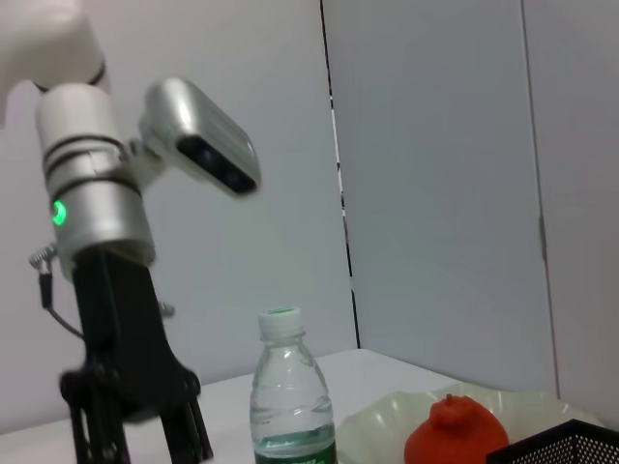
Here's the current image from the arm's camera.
Along the camera's viewing axis, the surface at <338, 285> is 99 centimetres out.
Seen from the camera, the surface at <387, 199> lies at a depth of 88 centimetres.
The depth of the surface at <283, 215> is 95 centimetres.
The actual distance between the surface at <206, 250> and the surface at <538, 238> is close to 49 centimetres.
Looking through the camera, the surface at <131, 76> is about 86 centimetres away.
The surface at <538, 238> lies at roughly 64 centimetres from the camera.
The distance between the camera and the surface at <432, 124> comes out to 77 centimetres.
